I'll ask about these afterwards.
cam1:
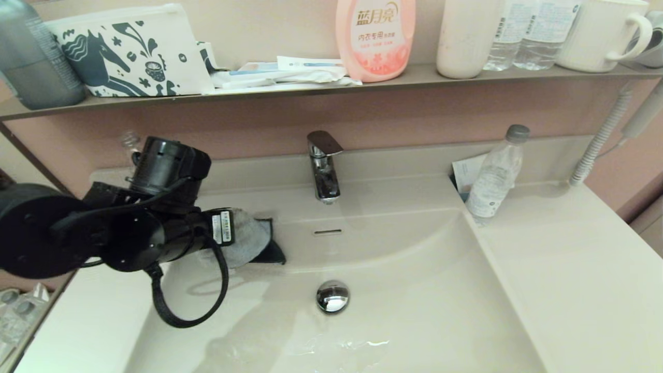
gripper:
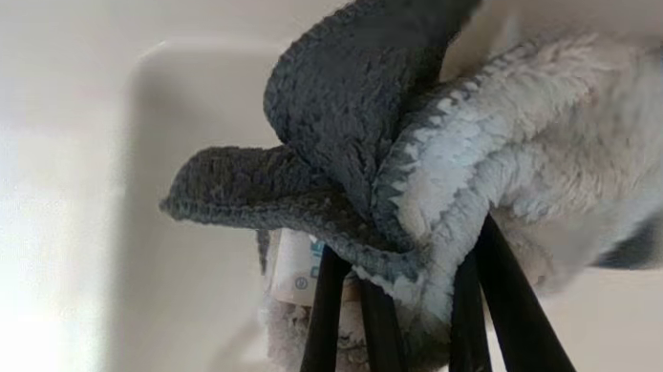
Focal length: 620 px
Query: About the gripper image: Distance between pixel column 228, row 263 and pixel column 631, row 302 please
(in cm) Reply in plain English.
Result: Going straight from pixel column 228, row 263 to pixel column 631, row 302 covers 18.4 cm.
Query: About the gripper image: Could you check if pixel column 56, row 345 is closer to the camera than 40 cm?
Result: Yes.
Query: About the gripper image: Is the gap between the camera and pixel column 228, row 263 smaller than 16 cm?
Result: No.
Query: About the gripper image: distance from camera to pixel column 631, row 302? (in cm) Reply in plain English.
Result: By my estimate, pixel column 631, row 302 is 27.8 cm from the camera.
